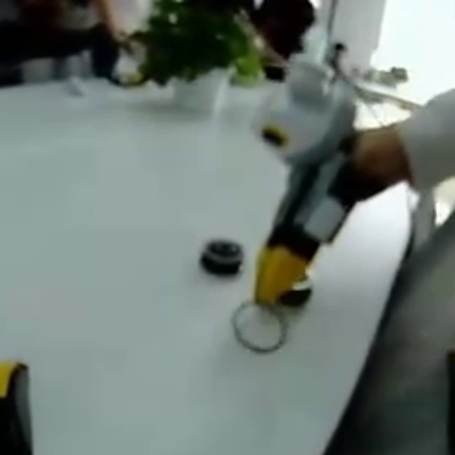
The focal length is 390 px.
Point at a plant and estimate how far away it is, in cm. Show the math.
Position in the image: (187, 41)
Edges: (141, 43), (252, 35)
Size in pixels = sqrt((252 - 141)^2 + (43 - 35)^2) = 111 px
Physical size: about 28.6 cm
Distance from the camera = focal length * physical size / size in pixels = 390 * 28.6 / 111 = 100.5 cm
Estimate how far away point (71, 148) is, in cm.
63.9
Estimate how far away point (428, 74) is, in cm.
477.4
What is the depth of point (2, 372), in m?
0.083
